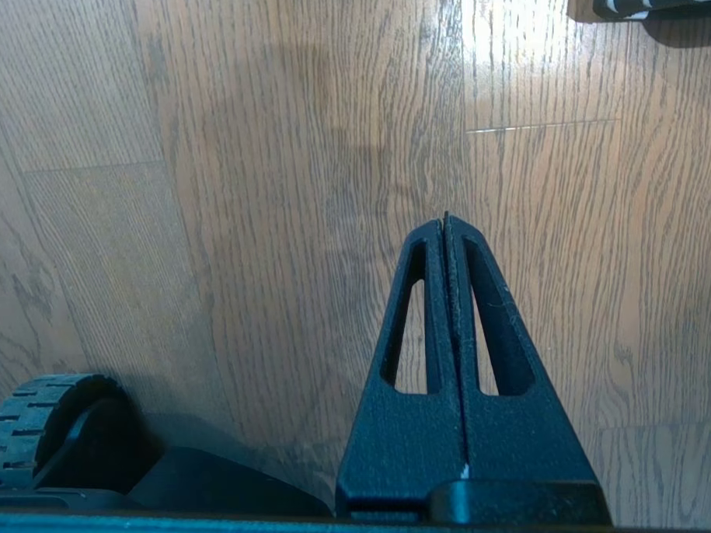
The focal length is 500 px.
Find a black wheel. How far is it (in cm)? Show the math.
Pixel: (47, 403)
Edge pixels: (10, 396), (58, 449)
Apparent size = √((58 - 10)² + (449 - 396)²) = 72 px
Physical size ≈ 6.0 cm
Distance = focal length × physical size / apparent size = 500 × 6.0 / 72 = 41.7 cm
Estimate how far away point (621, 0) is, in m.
0.318
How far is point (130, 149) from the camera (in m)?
0.413
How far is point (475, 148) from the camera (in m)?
0.410
